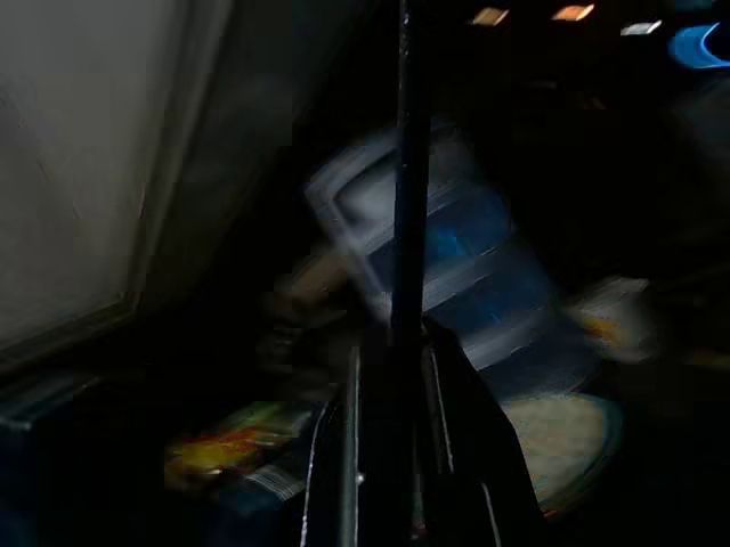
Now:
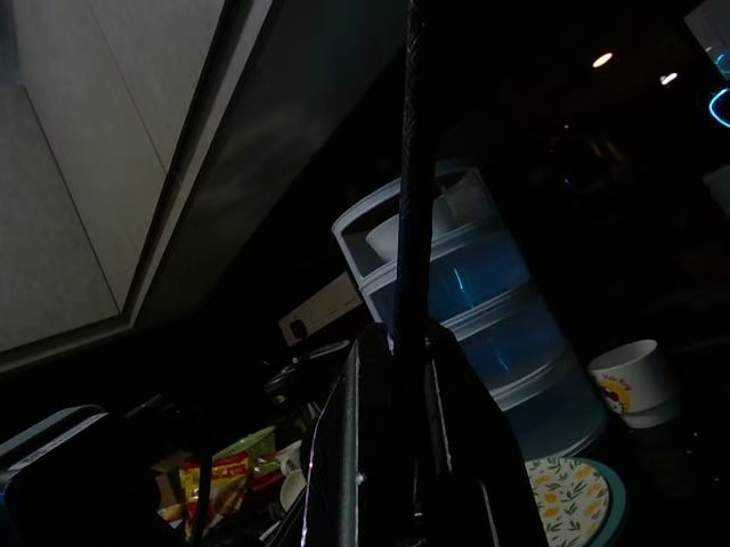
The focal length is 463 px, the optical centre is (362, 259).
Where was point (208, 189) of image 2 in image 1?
[194, 168]
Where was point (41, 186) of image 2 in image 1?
out of view
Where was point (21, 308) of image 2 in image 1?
out of view
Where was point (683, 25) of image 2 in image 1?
out of view
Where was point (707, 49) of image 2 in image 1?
out of view
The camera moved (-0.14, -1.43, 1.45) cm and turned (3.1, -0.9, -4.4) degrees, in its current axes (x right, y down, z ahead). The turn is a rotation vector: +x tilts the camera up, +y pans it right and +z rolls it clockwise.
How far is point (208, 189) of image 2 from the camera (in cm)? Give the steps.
Same point in image 1: (194, 168)
Lens distortion: small
Corrected for the turn = (194, 168) rotated by (-3.1, 0.9, 4.4) degrees = (210, 182)
Shift in y = 182 - 189 = -7 px, too small to triangulate
Estimated depth ~ 75.5 cm
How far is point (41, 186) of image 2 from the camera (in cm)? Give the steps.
Same point in image 1: out of view, so can't triangulate
Estimated depth ~ 115.6 cm
